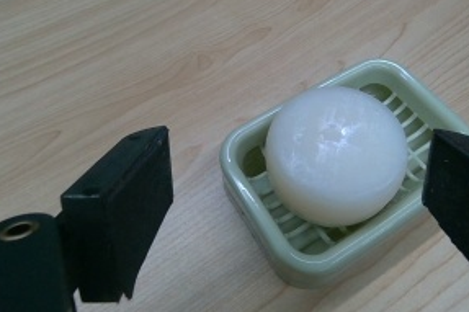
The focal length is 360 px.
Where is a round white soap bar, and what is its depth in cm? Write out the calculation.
Location: (335, 144)
Edge pixels: (265, 156), (407, 156)
Apparent span = 407 - 265 = 142 px
Physical span: about 6.4 cm
Depth = focal length * physical span / apparent span = 360 * 6.4 / 142 = 16.2 cm
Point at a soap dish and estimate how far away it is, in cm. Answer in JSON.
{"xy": [312, 252], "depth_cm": 16.2}
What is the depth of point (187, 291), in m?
0.176
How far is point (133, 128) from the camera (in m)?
0.225
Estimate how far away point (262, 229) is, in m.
0.160
